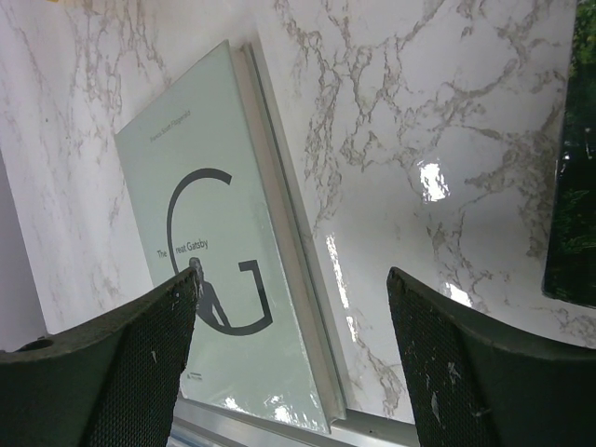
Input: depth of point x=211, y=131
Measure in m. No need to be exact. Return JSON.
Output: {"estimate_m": 0.21}
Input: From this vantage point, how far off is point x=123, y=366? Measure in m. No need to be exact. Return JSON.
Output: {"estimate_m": 0.08}
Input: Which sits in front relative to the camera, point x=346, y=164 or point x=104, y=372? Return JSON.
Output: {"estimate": "point x=104, y=372"}
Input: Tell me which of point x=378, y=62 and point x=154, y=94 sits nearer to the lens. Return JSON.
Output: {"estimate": "point x=378, y=62"}
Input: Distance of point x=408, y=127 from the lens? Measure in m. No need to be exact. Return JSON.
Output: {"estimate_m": 0.15}
